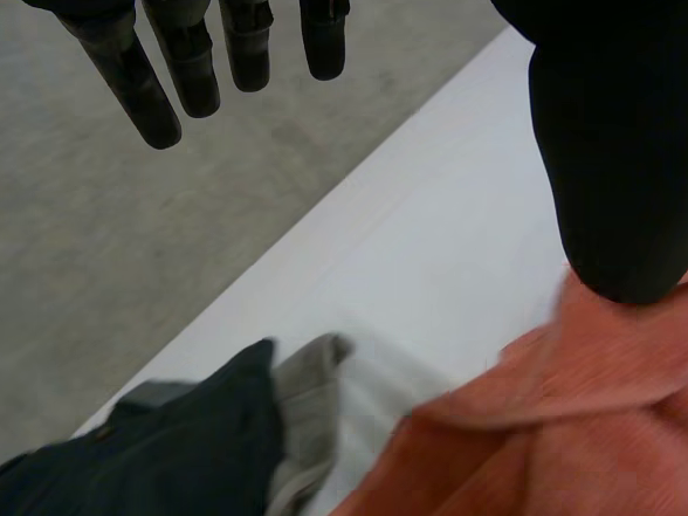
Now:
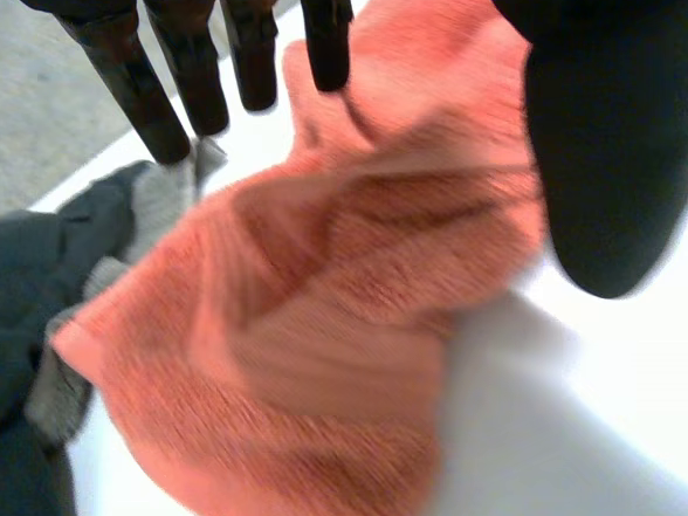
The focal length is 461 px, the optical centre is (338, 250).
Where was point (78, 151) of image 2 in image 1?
[186, 310]
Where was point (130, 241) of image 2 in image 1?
[284, 435]
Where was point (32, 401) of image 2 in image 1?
out of view
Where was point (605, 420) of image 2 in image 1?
out of view
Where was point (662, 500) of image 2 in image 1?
out of view
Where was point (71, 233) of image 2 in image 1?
[248, 443]
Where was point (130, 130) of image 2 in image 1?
[228, 286]
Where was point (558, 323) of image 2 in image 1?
out of view
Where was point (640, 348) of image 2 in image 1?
out of view
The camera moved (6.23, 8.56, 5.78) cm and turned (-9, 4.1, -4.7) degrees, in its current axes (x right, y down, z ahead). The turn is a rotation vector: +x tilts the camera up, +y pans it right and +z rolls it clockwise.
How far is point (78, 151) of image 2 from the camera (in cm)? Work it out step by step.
Same point in image 1: (186, 310)
Lens distortion: small
Without the rotation = (186, 310) rotated by (9, -4.1, 4.7) degrees = (148, 224)
Parallax in y = 224 - 151 = 73 px
Pixels from centre = 224 - 250 = -26 px
Depth = (focal length · move down - pixels from centre · move ahead) / parallax = (461 · 8.56 - (-26) · 5.78) / 73 = (3946.16 - (-150.28)) / 73 = 4096.44 / 73 = 56.1 cm
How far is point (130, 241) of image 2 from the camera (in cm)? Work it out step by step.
Same point in image 1: (284, 435)
Lens distortion: small
Without the rotation = (284, 435) rotated by (9, -4.1, 4.7) degrees = (242, 351)
Parallax in x = 242 - 130 = 112 px
Pixels from centre = 242 - 338 = -96 px
Depth = (focal length · move right - pixels from centre · move ahead) / parallax = (461 · 6.23 - (-96) · 5.78) / 112 = (2872.03 - (-554.88)) / 112 = 3426.91 / 112 = 30.6 cm
